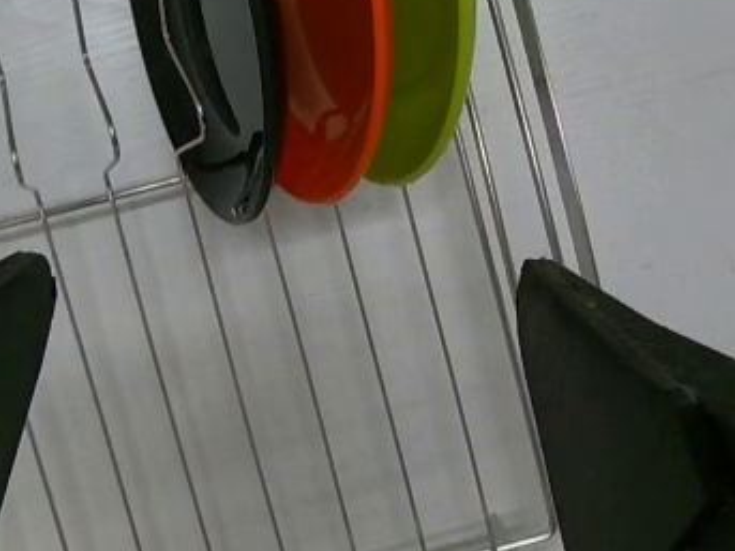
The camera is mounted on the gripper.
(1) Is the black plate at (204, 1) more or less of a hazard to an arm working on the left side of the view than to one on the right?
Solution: more
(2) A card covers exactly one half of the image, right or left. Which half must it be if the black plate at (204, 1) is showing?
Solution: right
